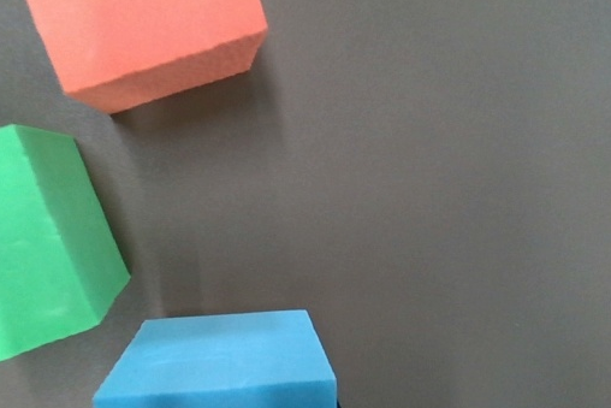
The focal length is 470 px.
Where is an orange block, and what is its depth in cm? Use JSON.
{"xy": [138, 29], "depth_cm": 12.6}
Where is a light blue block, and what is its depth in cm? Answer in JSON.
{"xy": [215, 406], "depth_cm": 11.4}
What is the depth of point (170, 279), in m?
0.197
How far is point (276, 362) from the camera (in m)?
0.127
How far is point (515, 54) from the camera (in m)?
0.196
